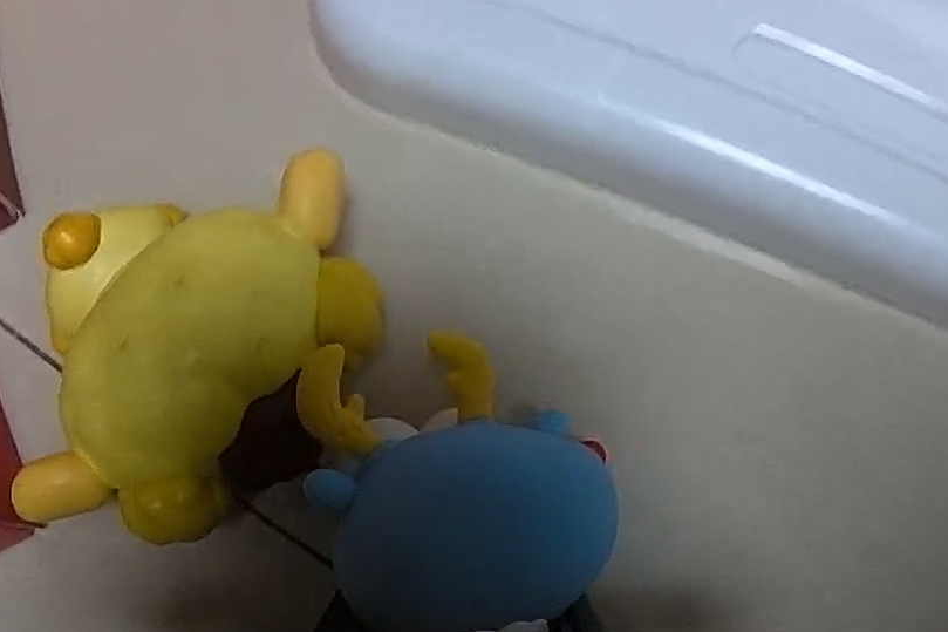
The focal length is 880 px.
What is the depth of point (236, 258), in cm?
14.8
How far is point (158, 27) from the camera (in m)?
0.201
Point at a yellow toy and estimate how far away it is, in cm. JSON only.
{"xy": [182, 320], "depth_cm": 14.3}
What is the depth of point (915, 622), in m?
0.172
